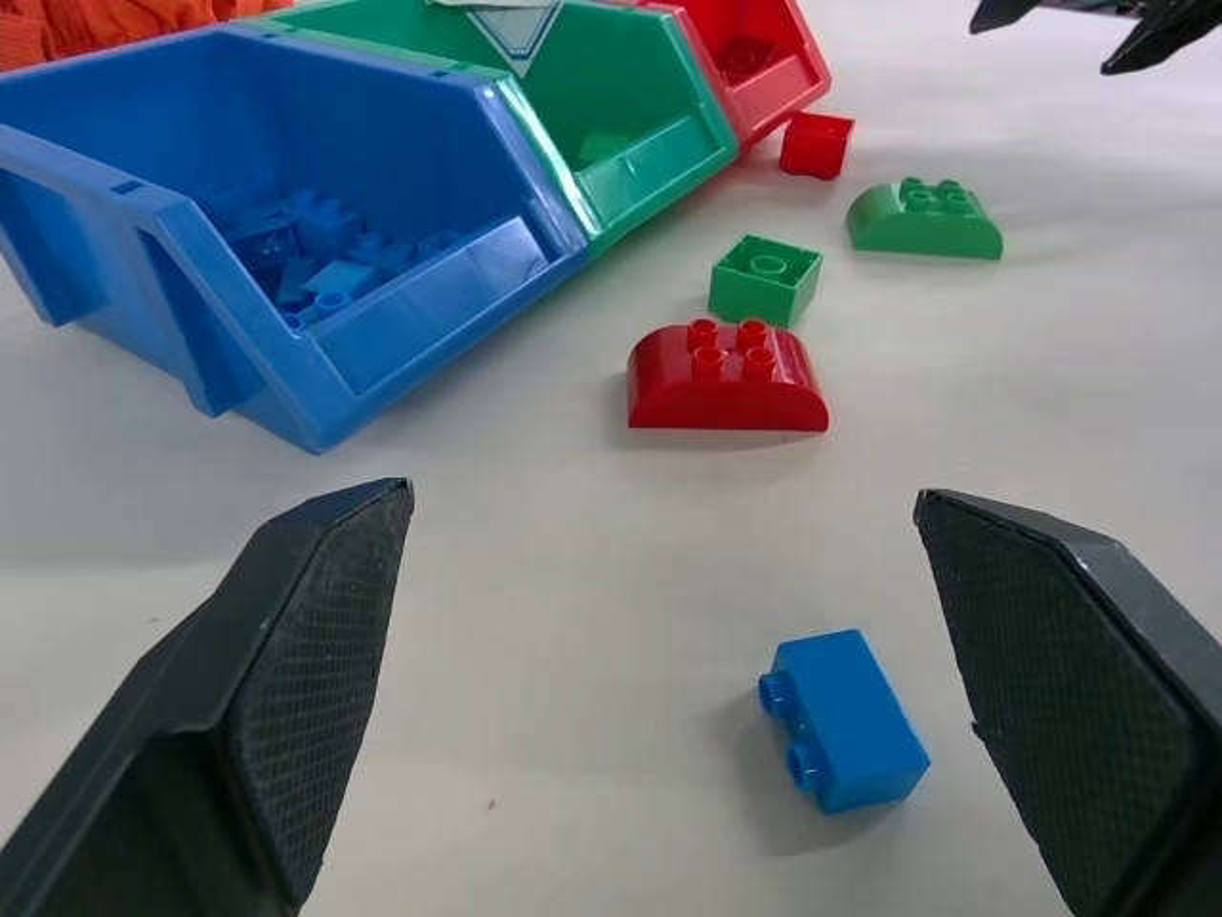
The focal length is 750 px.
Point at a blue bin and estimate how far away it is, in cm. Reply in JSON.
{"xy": [294, 220], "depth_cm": 29.6}
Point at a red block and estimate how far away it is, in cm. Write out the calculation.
Position in the image: (701, 373)
Edges: (628, 372), (814, 376)
Size in pixels = sqrt((814 - 628)^2 + (376 - 372)^2) = 186 px
Actual size ≈ 5.8 cm
Depth = focal length * actual size / size in pixels = 750 * 5.8 / 186 = 23.4 cm
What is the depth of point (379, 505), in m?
0.089
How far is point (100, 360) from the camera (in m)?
0.263
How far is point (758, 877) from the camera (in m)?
0.137
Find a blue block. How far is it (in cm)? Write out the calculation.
Position in the image: (854, 753)
Edges: (793, 643), (879, 802)
Size in pixels = sqrt((879 - 793)^2 + (802 - 643)^2) = 181 px
Actual size ≈ 3.4 cm
Depth = focal length * actual size / size in pixels = 750 * 3.4 / 181 = 14.1 cm
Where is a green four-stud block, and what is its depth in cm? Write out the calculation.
Position in the image: (766, 277)
Edges: (712, 271), (812, 297)
Size in pixels = sqrt((812 - 712)^2 + (297 - 271)^2) = 103 px
Actual size ≈ 3.8 cm
Depth = focal length * actual size / size in pixels = 750 * 3.8 / 103 = 27.7 cm
